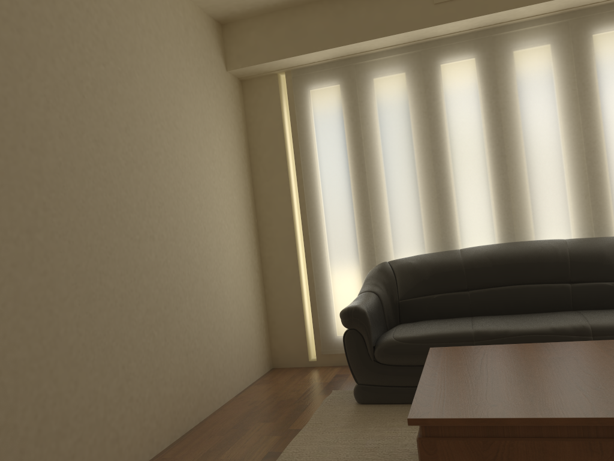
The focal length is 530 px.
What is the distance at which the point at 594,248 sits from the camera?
11.9 ft

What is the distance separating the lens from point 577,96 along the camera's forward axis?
3977mm

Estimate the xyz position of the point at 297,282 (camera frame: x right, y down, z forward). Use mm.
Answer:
(-82, 456, 4676)

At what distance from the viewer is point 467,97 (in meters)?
4.21

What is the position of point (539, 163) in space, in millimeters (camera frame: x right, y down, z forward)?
(1780, -511, 4063)

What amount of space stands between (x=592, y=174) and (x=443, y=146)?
43.6 inches

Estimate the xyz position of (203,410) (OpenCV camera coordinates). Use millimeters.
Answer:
(-690, 1202, 3546)

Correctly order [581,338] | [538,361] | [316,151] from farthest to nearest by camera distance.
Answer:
[316,151]
[581,338]
[538,361]

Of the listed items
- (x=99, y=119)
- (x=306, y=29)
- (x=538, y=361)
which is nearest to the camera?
(x=538, y=361)

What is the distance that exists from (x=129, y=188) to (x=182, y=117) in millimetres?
883

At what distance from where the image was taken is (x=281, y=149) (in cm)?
469

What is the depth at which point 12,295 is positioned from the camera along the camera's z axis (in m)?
2.19

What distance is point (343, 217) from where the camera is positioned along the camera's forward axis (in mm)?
4523

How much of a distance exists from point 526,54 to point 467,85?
0.47m

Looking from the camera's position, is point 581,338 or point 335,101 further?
point 335,101

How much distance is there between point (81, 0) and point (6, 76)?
2.54ft

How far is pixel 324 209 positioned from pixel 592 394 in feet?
9.71

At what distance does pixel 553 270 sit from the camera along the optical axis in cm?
366

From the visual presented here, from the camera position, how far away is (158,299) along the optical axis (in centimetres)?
319

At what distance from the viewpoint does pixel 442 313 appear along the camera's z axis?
3854 millimetres

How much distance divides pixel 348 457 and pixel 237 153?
270cm

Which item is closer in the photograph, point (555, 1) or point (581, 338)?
point (581, 338)
